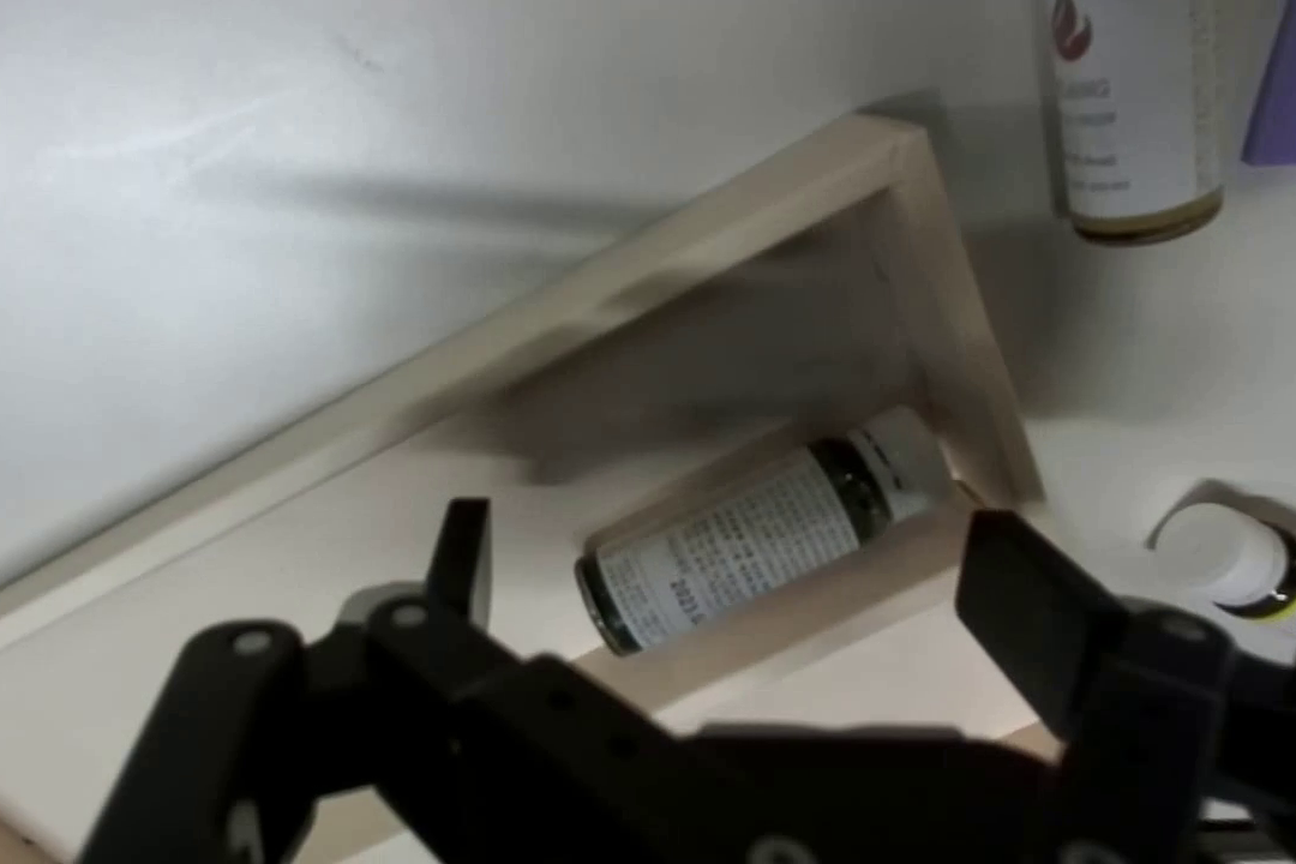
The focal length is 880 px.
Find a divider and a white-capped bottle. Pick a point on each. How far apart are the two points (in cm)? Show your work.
Divider: at (791, 625), depth ≈ 19.4 cm
White-capped bottle: at (725, 551), depth ≈ 18.1 cm
Gap in the image plane ≈ 2.5 cm
Depth gap = 19.4 − 18.1 = 1.3 cm
Total distance = √(gap in the image plane² + depth gap²) = √(2.5² + 1.3²) = 2.8 cm
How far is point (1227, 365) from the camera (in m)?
0.198
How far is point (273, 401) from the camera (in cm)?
18.0
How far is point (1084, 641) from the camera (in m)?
0.125
